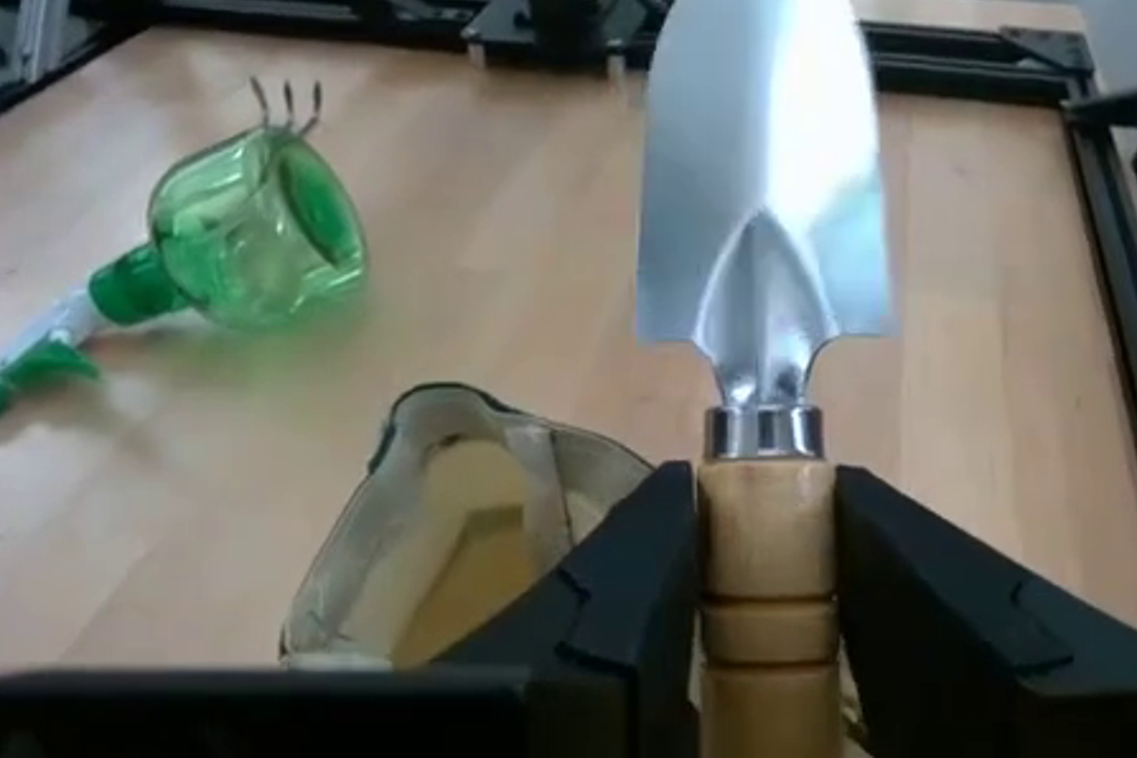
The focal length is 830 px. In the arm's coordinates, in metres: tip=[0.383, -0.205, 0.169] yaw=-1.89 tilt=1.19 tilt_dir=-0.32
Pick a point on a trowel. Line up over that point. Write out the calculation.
Trowel: at (759, 240)
Where the gripper would land: (772, 503)
Gap right in the picture ≈ -0.002 m
Gap up in the picture ≈ 0.023 m
Picture right, in the arm's axes = (cos(yaw), sin(yaw)) = (cos(-1.89), sin(-1.89)) = (-0.314, -0.949)
Picture up, in the arm's axes = (-sin(yaw), cos(yaw)) = (0.949, -0.314)
Move = gap right * picture right + gap up * picture up = -0.002 * (-0.314, -0.949) + 0.023 * (0.949, -0.314) = (0.022, -0.005) m
New position = tip + move = (0.383, -0.205) + (0.022, -0.005) = (0.405, -0.210) m
Length of the move = sqrt(0.022^2 + (-0.005)^2) = 0.023 m
Already lined up (within 0.02 m)? 0.023 >= 0.02, so no
